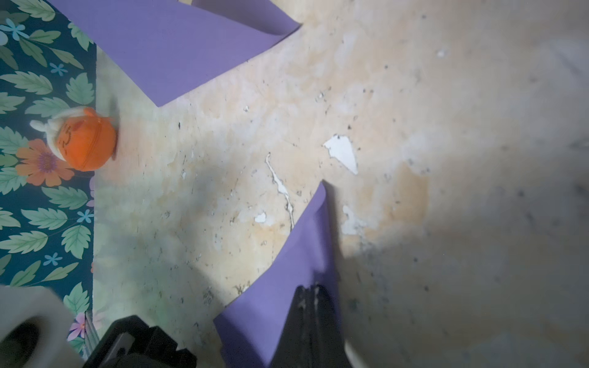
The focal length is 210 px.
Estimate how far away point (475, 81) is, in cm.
6.6
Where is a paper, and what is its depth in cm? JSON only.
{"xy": [250, 322], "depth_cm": 12.6}
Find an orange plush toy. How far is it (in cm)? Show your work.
Location: (80, 133)
Edges: (67, 110), (87, 170)
Size in pixels = sqrt((87 - 67)**2 + (170 - 110)**2) = 63 px
Physical size ~ 9.4 cm
Distance = focal length * physical size / size in pixels = 210 * 9.4 / 63 = 31.3 cm
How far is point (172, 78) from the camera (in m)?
0.170
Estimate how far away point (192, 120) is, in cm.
18.2
